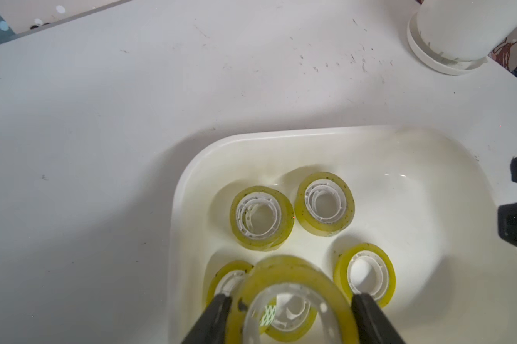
Prompt: Distance of the loose rolls from the lens (mm)? Format: JSON
Response: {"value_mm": 212}

Prompt: Is the width of the loose rolls above 100 mm? Format: JSON
Response: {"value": false}

